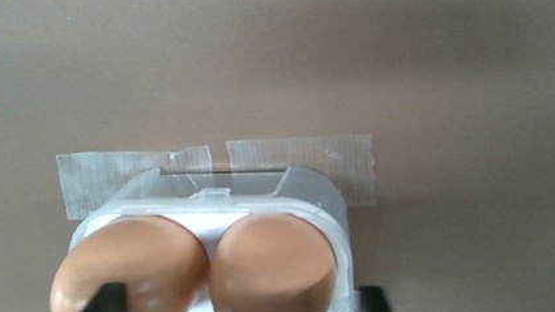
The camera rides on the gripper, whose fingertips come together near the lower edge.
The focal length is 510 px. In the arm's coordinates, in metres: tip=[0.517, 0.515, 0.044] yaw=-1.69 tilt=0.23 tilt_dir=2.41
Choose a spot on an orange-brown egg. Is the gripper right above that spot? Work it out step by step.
Orange-brown egg: pixel (273, 263)
Spot straight below the gripper: (245, 306)
Offset right in the image ~ 0.010 m
Offset up in the image ~ 0.018 m
Image right, in the arm's axes = (cos(yaw), sin(yaw)) = (cos(-1.69), sin(-1.69)) = (-0.119, -0.993)
Image up, in the arm's axes = (-sin(yaw), cos(yaw)) = (0.993, -0.119)
Move = offset right * image right + offset up * image up = 0.010 * (-0.119, -0.993) + 0.018 * (0.993, -0.119) = (0.017, -0.012) m
Goal = tip + move = (0.517, 0.515) + (0.017, -0.012) = (0.534, 0.503) m
Distance to move = sqrt(0.017**2 + (-0.012)**2) = 0.021 m
Lined up (within 0.02 m)? 0.021 >= 0.02, so no
